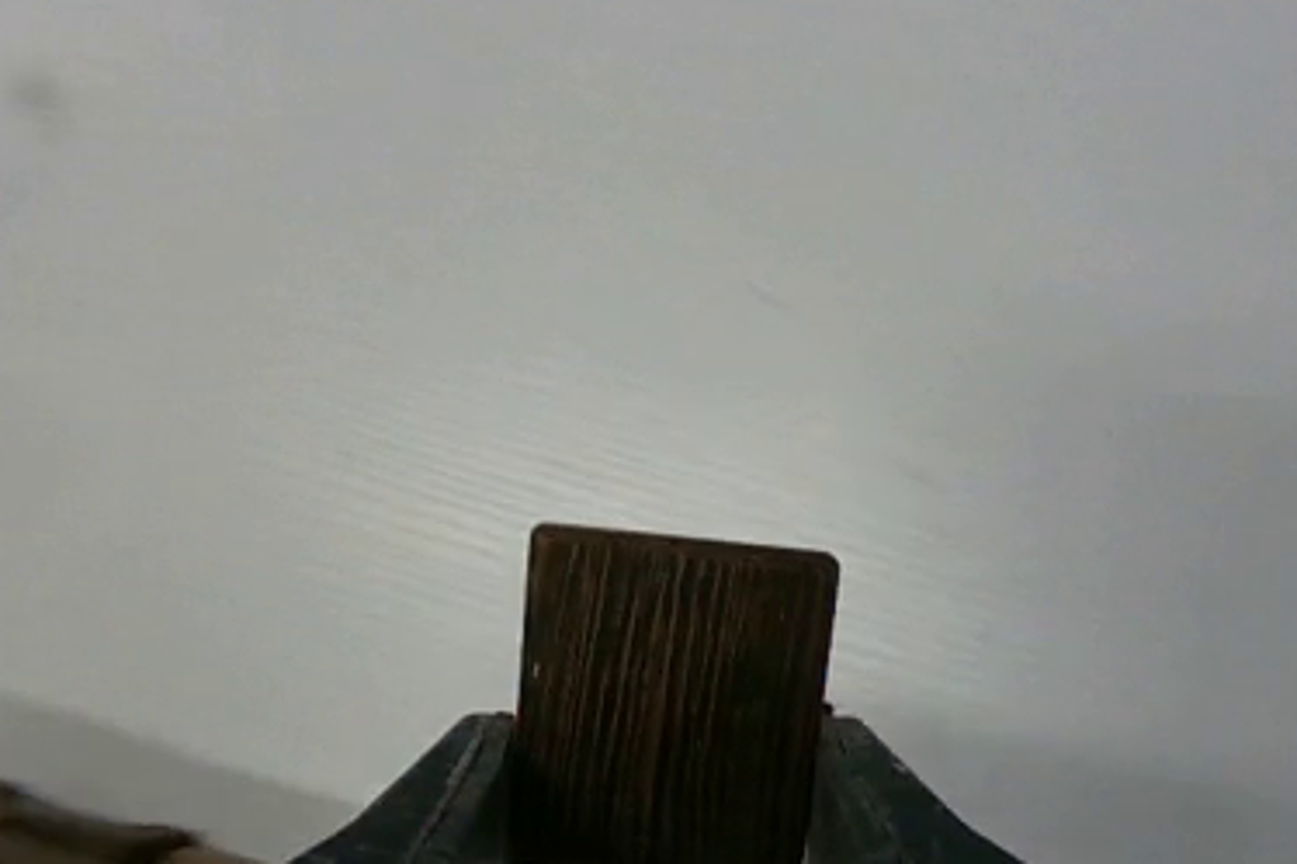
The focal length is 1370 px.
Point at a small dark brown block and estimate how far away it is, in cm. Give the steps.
Position in the image: (674, 654)
Opposite edges: (522, 692), (819, 724)
Apparent size = √((819 − 522)² + (724 − 692)²) = 299 px
Physical size ≈ 2.9 cm
Distance = focal length × physical size ÷ apparent size = 1370 × 2.9 ÷ 299 = 13.3 cm
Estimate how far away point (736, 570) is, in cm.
13.0
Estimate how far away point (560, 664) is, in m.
0.131
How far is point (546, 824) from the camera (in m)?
0.134
